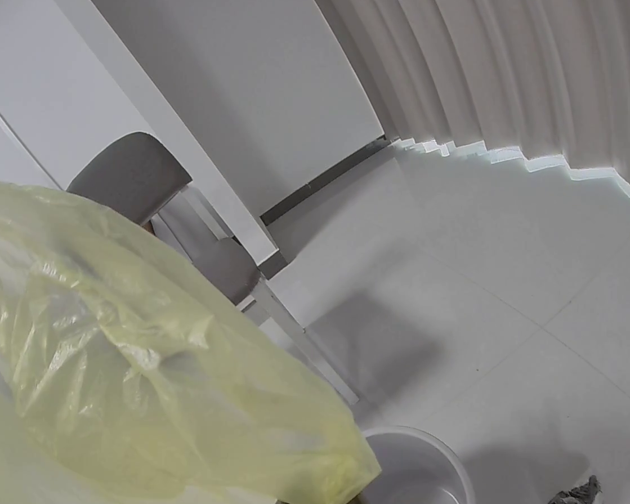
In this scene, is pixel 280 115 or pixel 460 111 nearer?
pixel 460 111

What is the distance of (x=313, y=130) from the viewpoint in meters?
1.99

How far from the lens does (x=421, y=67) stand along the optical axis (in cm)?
138.9

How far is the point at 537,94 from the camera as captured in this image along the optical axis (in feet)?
3.01

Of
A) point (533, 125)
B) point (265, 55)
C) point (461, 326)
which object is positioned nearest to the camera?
point (461, 326)

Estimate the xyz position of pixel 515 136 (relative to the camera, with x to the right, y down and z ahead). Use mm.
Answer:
(887, -563, 1161)

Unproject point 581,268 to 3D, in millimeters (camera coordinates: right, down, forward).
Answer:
(701, 3, 611)

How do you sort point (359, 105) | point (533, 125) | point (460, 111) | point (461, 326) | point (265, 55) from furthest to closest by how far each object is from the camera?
point (359, 105)
point (265, 55)
point (460, 111)
point (533, 125)
point (461, 326)

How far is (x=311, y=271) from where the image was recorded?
4.231ft

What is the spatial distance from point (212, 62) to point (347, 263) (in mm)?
1534

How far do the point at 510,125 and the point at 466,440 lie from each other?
1304 mm

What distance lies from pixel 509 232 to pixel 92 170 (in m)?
1.19

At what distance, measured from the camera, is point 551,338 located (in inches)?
20.57

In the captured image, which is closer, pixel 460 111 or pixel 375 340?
pixel 375 340

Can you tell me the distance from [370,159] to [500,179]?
1144mm

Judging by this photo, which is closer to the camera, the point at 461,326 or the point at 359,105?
the point at 461,326

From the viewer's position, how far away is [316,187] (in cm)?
214.1

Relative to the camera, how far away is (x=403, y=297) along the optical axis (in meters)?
0.88

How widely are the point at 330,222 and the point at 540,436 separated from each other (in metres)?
1.36

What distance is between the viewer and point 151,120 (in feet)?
3.57

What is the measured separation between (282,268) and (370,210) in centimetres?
52.4

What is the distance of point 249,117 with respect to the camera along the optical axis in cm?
185.2

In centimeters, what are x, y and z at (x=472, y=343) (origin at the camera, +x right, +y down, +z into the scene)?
(38.1, 20.5, 62.6)
